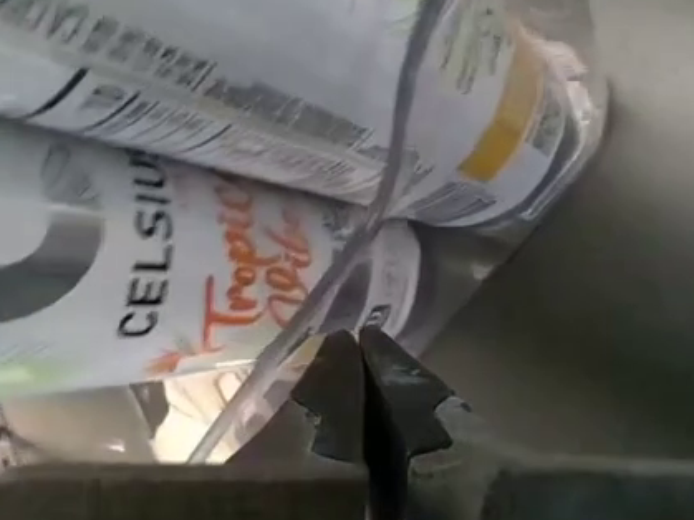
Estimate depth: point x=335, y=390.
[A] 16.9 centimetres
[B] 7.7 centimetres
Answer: B
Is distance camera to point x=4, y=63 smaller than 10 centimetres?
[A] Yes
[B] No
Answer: A
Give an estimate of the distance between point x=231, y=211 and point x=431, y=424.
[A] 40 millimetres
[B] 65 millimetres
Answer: B
